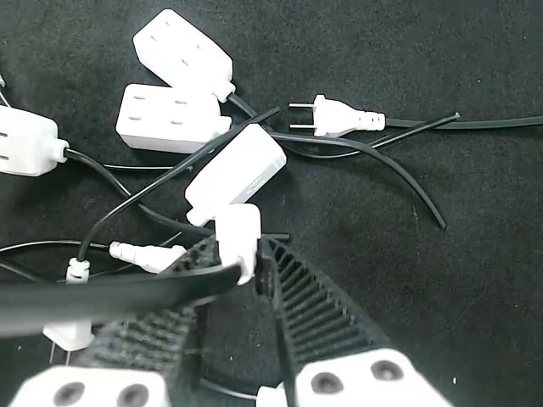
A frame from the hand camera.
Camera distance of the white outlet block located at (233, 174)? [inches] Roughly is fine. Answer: 7 in.
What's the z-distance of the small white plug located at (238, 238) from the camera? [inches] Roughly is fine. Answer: 5 in.
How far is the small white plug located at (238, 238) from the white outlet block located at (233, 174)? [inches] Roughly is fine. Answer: 2 in.
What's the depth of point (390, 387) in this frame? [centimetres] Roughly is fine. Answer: 7 cm.
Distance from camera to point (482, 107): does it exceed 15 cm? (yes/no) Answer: Yes.
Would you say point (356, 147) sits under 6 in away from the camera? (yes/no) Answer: No.
